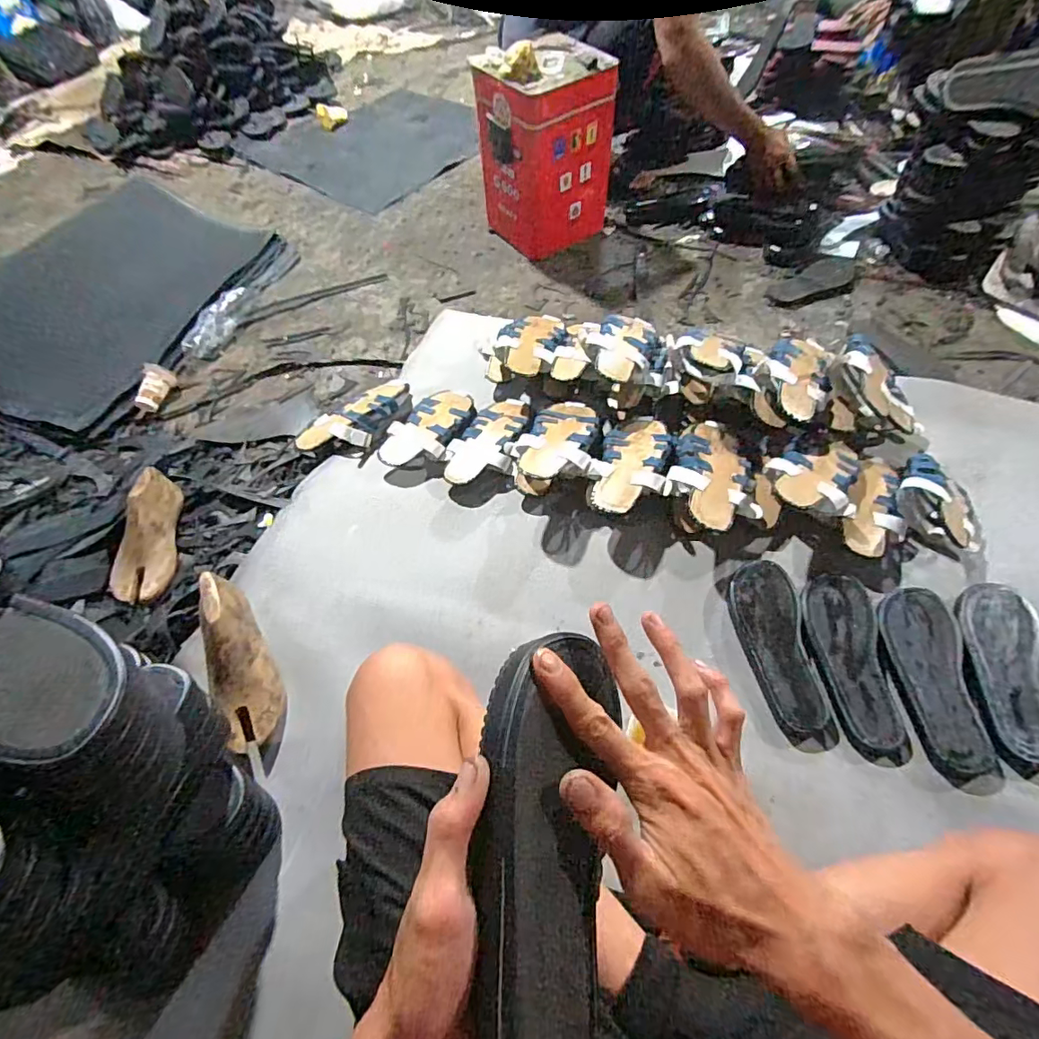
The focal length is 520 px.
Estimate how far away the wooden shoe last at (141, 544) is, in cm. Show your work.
Endpoints: (161, 472), (131, 605)
True size ≈ 21.3 cm
Apparent size = √((161 - 131)² + (605 - 472)²) = 136 px
Depth = focal length × true size / apparent size = 520 × 21.3 / 136 = 81.4 cm
